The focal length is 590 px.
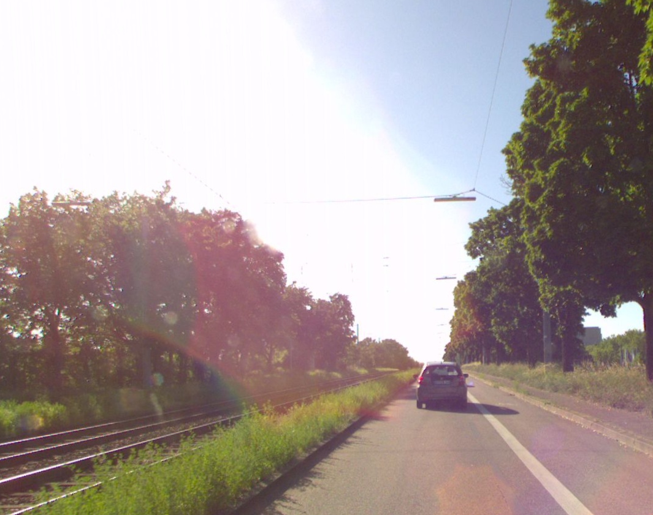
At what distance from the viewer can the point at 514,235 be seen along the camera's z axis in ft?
129

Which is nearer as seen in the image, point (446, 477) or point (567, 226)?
point (446, 477)

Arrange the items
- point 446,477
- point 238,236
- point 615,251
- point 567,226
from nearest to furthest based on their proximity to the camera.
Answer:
point 446,477 < point 615,251 < point 567,226 < point 238,236

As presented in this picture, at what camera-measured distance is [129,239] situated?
38.7 m

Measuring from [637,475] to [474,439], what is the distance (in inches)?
160

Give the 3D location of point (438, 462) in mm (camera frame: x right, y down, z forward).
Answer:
(1660, 2984, 8332)

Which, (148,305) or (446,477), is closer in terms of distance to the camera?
(446,477)

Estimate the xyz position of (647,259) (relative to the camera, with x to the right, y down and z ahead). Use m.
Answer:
(8.39, -0.02, 14.52)

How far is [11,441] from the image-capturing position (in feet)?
47.3

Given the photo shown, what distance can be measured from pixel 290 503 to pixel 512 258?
34646mm

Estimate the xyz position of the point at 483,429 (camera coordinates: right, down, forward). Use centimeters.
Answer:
(344, 367, 1219)

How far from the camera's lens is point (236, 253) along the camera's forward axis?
41.8m

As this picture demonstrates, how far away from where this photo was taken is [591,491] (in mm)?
6056

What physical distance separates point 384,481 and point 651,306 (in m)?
13.4

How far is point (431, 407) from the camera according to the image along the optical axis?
1846 cm

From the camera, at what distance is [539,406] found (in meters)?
18.1

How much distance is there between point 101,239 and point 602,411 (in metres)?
32.9

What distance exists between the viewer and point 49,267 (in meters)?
36.7

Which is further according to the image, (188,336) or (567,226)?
(188,336)

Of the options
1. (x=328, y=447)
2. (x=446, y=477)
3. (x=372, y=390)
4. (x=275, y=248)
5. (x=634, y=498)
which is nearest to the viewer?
(x=634, y=498)

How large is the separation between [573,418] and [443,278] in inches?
1274

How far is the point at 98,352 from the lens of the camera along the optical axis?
53831mm

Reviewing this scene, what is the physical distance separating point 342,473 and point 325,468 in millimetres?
576
